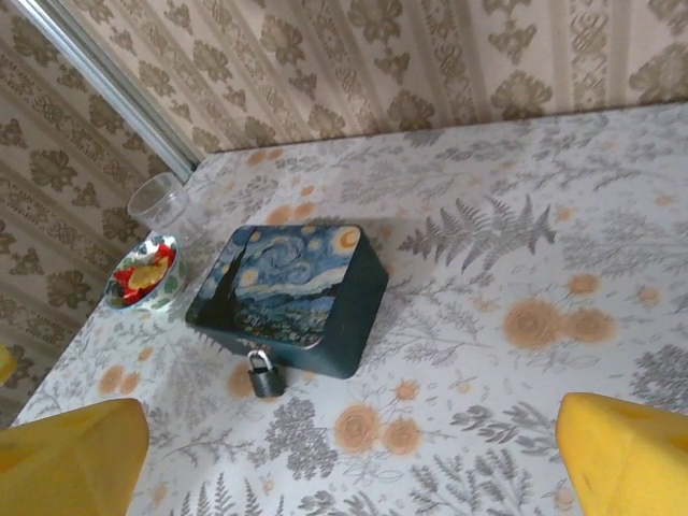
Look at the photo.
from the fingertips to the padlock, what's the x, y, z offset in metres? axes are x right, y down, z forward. (-0.081, 0.077, 0.309)
